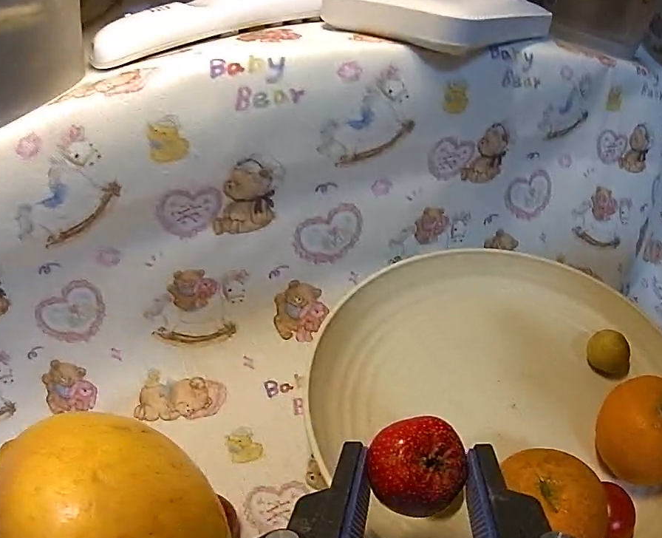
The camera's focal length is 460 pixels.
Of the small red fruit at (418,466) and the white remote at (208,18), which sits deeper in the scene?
white remote

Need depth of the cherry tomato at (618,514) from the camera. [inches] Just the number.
5.1

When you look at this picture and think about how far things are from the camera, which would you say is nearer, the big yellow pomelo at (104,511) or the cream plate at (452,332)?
big yellow pomelo

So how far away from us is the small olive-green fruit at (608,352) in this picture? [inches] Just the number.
7.8

